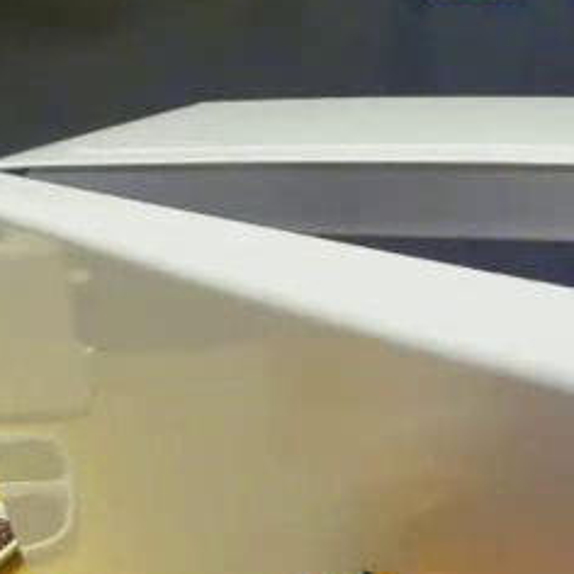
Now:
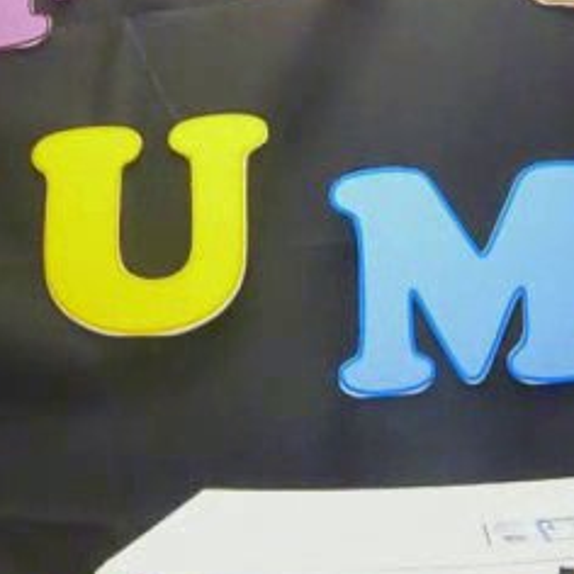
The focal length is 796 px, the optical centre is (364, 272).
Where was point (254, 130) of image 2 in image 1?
out of view
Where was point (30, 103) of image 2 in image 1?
out of view
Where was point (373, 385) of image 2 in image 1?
out of view
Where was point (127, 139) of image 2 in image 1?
out of view
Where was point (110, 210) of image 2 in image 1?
out of view
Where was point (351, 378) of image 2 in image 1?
out of view
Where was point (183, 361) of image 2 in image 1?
out of view
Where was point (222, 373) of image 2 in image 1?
out of view
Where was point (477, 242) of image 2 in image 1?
out of view
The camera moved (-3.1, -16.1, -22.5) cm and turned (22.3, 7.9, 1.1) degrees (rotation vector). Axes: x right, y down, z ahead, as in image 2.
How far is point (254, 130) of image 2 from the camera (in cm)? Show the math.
In image 1: out of view, so can't triangulate
Depth ~ 98.4 cm
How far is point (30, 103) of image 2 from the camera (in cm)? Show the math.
In image 1: out of view, so can't triangulate
Depth ~ 100.7 cm
